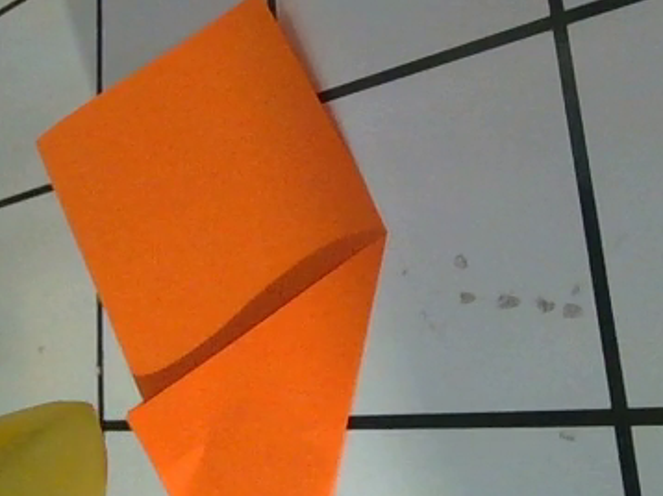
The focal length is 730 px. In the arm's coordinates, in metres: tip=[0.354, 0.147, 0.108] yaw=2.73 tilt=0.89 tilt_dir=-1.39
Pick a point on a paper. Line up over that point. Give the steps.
Paper: at (226, 271)
Spot straight below the gripper: (632, 391)
Offset right in the image ≈ -0.121 m
Offset up in the image ≈ 0.035 m
Image right, in the arm's axes = (cos(yaw), sin(yaw)) = (cos(2.73), sin(2.73)) = (-0.916, 0.400)
Image up, in the arm's axes = (-sin(yaw), cos(yaw)) = (-0.400, -0.916)
Move = offset right × image right + offset up × image up = -0.121 × (-0.916, 0.400) + 0.035 × (-0.400, -0.916) = (0.097, -0.080) m
Goal = tip + move = (0.354, 0.147) + (0.097, -0.080) = (0.451, 0.067) m
Distance to move = √(0.097² + (-0.080)²) = 0.126 m
Lined up before the move (within 0.02 m)? 0.126 ≥ 0.02, so no
